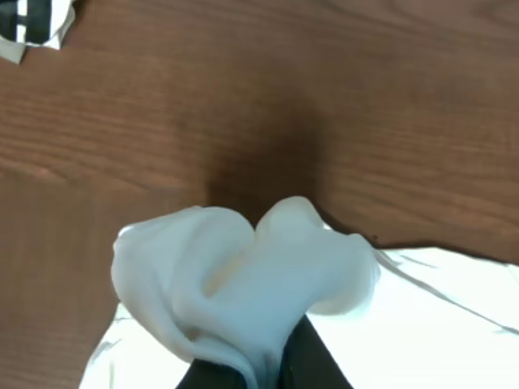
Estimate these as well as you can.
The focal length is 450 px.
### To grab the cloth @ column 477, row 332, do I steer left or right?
Right

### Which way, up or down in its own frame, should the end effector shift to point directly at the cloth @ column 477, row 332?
Down

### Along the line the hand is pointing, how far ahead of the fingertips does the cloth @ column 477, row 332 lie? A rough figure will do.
Approximately 0.20 m

